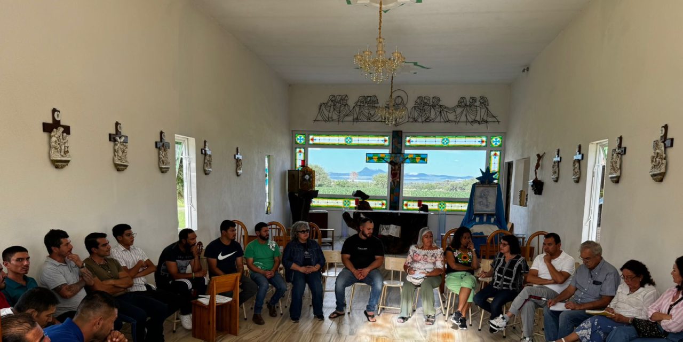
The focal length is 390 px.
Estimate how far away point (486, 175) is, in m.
6.668
